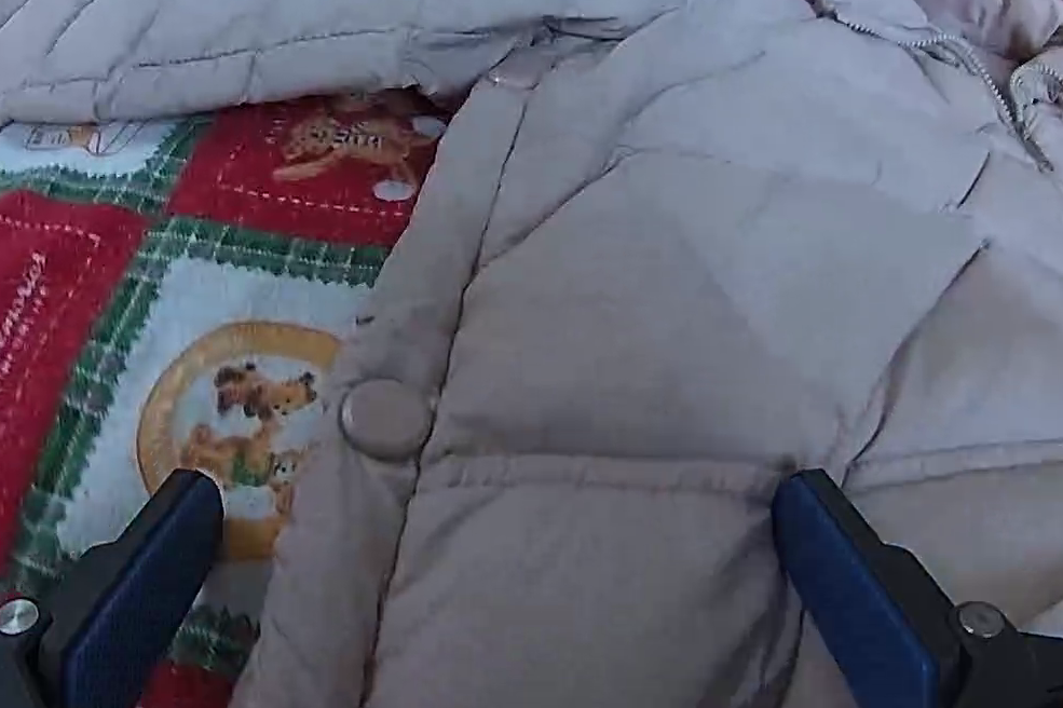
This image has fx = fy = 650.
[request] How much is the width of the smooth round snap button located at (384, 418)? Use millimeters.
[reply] 16 mm.
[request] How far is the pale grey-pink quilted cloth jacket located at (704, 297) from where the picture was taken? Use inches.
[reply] 5.5 in.
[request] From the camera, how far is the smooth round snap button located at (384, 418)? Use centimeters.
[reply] 11.0 cm.
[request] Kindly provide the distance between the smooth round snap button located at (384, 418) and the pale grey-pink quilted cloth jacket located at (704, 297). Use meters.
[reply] 0.074 m.
